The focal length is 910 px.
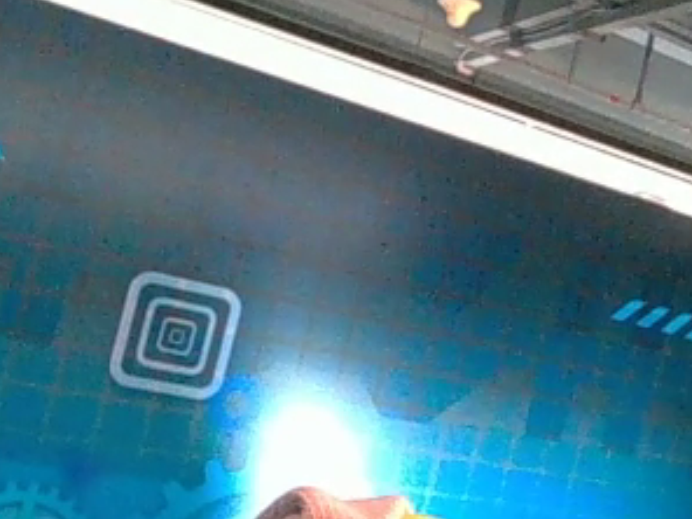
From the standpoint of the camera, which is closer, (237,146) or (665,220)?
(237,146)

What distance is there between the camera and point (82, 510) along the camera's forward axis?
0.701 m

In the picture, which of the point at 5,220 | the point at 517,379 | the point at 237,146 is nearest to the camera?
the point at 5,220

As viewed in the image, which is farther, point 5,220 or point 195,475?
point 195,475

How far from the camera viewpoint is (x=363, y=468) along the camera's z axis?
0.787 m

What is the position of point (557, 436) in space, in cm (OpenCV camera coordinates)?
(20.0, 16.6, 85.8)

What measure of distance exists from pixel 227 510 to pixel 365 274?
0.223 metres

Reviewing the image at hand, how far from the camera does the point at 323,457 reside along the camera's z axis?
77.3 cm

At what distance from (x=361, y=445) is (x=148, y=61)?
36.2 centimetres

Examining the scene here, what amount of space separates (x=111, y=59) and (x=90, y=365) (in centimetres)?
23.2

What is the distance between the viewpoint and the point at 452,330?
810 mm

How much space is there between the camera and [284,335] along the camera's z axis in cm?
75.3

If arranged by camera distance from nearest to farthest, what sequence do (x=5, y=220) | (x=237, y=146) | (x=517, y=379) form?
(x=5, y=220)
(x=237, y=146)
(x=517, y=379)

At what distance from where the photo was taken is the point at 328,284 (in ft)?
2.511

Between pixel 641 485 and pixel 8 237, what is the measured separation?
0.632 metres

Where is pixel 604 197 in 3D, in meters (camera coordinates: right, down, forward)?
(0.247, -0.060, 0.863)

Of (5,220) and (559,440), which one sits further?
(559,440)

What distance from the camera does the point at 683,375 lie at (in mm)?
906

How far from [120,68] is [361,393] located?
1.086 ft

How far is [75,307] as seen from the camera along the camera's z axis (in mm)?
689

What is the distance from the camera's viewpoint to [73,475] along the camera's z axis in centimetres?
69.7

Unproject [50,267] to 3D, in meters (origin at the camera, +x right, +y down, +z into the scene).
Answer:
(-0.219, 0.006, 0.680)

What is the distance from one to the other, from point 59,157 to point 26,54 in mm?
77
